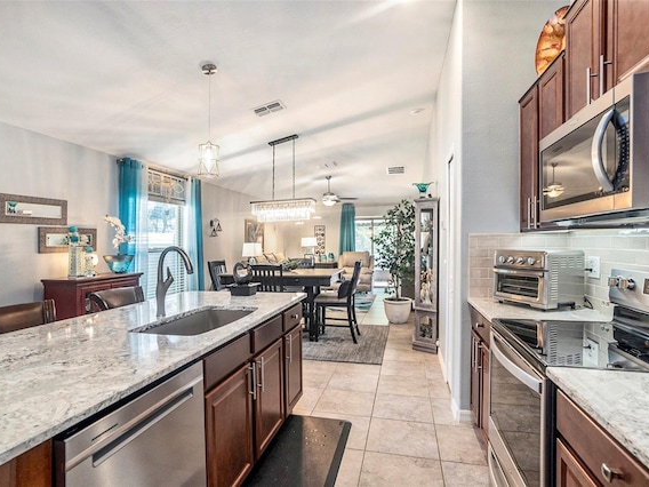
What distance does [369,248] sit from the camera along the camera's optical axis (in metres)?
11.1

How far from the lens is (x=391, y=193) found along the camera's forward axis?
32.5 ft

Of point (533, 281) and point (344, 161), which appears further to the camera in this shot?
point (344, 161)

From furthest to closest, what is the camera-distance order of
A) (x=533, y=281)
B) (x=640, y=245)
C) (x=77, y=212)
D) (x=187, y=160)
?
(x=187, y=160)
(x=77, y=212)
(x=533, y=281)
(x=640, y=245)

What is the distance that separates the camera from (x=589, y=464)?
940 millimetres

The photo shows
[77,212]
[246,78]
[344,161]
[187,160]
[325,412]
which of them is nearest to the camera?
[325,412]

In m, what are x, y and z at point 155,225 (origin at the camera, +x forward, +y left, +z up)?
(5.40, 2.62, 0.27)

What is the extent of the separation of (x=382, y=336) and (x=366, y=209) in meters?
6.73

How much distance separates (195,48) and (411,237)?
3885mm

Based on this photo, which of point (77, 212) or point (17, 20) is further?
point (77, 212)

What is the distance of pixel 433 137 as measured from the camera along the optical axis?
493 cm

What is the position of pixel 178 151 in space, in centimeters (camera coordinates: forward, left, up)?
(487, 204, 128)

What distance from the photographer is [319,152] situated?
6.05m

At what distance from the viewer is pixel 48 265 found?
370 centimetres

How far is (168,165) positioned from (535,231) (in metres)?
4.94

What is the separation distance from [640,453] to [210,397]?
4.41ft

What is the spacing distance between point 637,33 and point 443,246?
2.60m

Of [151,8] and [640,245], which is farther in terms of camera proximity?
[151,8]

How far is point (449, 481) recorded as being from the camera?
1.95m

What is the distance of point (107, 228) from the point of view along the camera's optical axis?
4.46m

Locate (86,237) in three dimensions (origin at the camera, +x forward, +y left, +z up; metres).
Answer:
(3.98, 2.74, 0.07)

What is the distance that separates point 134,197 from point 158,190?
30.2 inches

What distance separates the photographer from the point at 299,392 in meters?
2.66
